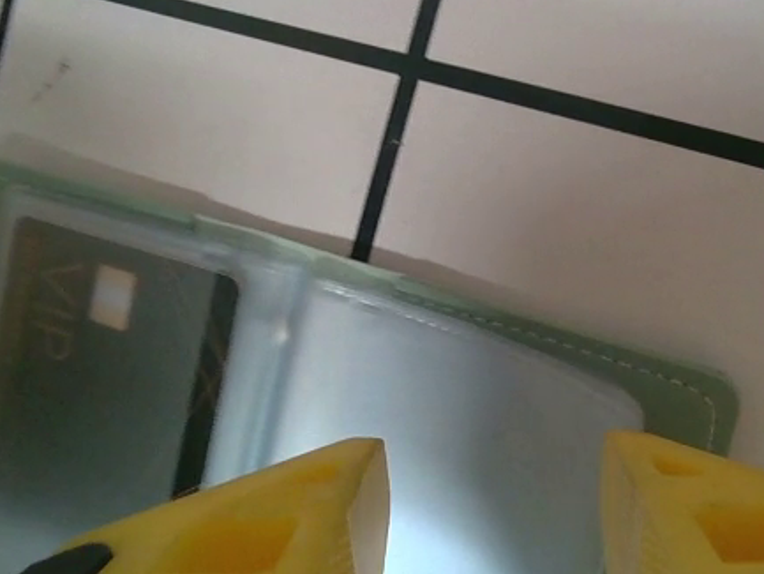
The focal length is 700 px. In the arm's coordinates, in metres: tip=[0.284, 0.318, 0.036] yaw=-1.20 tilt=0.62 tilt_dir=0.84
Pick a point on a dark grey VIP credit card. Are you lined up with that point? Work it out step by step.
Dark grey VIP credit card: at (110, 347)
Spot straight below the gripper: (534, 431)
Offset right in the image ≈ -0.086 m
Offset up in the image ≈ 0.012 m
Image right, in the arm's axes = (cos(yaw), sin(yaw)) = (cos(-1.20), sin(-1.20)) = (0.362, -0.932)
Image up, in the arm's axes = (-sin(yaw), cos(yaw)) = (0.932, 0.362)
Move = offset right · image right + offset up · image up = -0.086 · (0.362, -0.932) + 0.012 · (0.932, 0.362) = (-0.020, 0.084) m
Target = tip + move = (0.284, 0.318) + (-0.020, 0.084) = (0.264, 0.402) m
Distance to move = √((-0.020)² + 0.084²) = 0.086 m
Lined up (within 0.02 m)? 0.086 ≥ 0.02, so no
